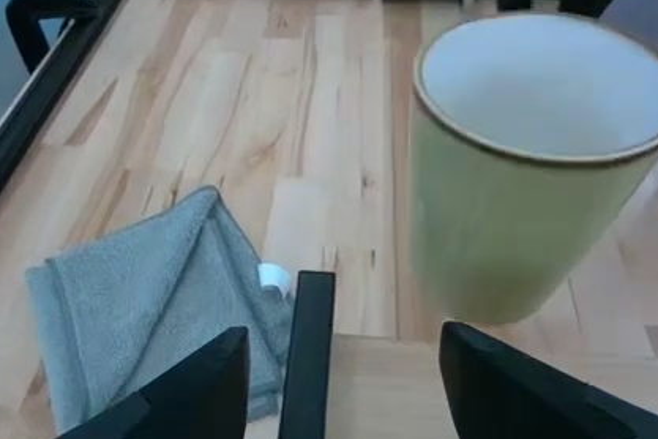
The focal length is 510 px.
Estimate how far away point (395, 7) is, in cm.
60.1
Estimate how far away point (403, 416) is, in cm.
15.8
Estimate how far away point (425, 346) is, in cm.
17.2
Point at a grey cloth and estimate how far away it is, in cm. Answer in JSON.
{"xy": [138, 294], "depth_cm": 33.8}
